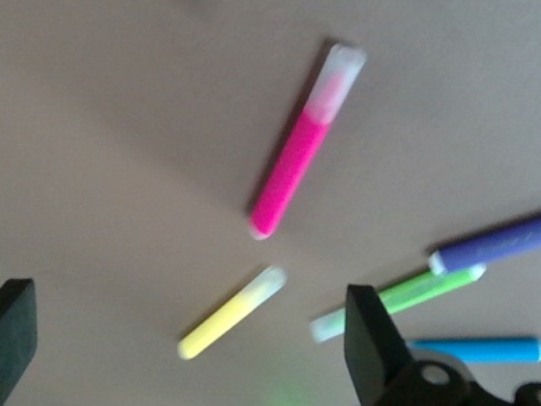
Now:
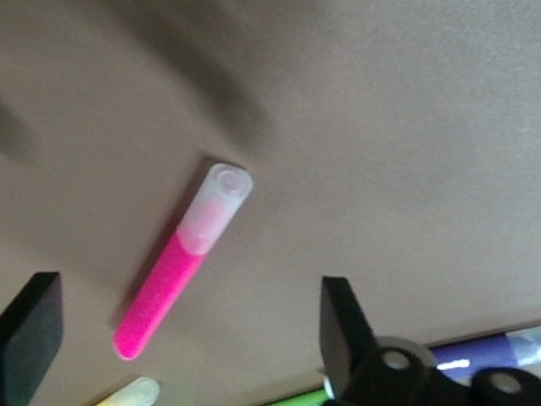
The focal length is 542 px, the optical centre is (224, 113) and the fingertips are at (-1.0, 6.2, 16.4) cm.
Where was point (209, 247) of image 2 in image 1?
[333, 116]
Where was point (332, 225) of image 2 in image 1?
[433, 95]
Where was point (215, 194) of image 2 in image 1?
[336, 68]
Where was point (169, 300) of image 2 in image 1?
[300, 173]
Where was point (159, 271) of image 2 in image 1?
[291, 144]
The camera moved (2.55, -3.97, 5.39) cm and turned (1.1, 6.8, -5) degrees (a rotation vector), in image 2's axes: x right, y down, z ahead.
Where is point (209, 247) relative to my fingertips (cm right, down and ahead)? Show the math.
In image 1: (333, 116)
Lens distortion: small
Without the rotation = (333, 116) rotated by (-1.1, -6.8, 5) degrees = (266, 133)
Parallax in y = 133 - 247 = -114 px
Pixels from centre = 133 - 113 = 20 px
Depth = (focal length * move down - pixels from centre * move ahead) / parallax = (542 * (-3.97) - 20 * 5.39) / (-114) = (-2151.74 - 107.8) / (-114) = -2259.54 / (-114) = 19.8 cm
Right of the camera = (x - centre x) * depth / focal length = (209 - 224) * 19.8 / 542 = -0.5 cm
Down from the camera = (y - centre y) * depth / focal length = (247 - 113) * 19.8 / 542 = 4.9 cm
From the fingertips = (right, down, depth) - fingertips = (-0.5, 4.9, 19.8) - (-1.0, 6.2, 16.4) = (0.5, -1.3, 3.4) cm
Would closing now pinch that exact spot? no
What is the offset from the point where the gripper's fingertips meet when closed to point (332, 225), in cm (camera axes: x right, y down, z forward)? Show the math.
In image 1: (433, 95)
Lens distortion: small
Without the rotation = (433, 95) rotated by (-1.1, -6.8, 5) degrees = (362, 121)
Parallax in y = 121 - 225 = -104 px
Pixels from centre = 121 - 113 = 8 px
Depth = (focal length * move down - pixels from centre * move ahead) / parallax = (542 * (-3.97) - 8 * 5.39) / (-104) = (-2151.74 - 43.12) / (-104) = -2194.86 / (-104) = 21.1 cm
Right of the camera = (x - centre x) * depth / focal length = (332 - 224) * 21.1 / 542 = 4.2 cm
Down from the camera = (y - centre y) * depth / focal length = (225 - 113) * 21.1 / 542 = 4.4 cm
From the fingertips = (right, down, depth) - fingertips = (4.2, 4.4, 21.1) - (-1.0, 6.2, 16.4) = (5.2, -1.8, 4.7) cm
Would closing now pinch that exact spot? no
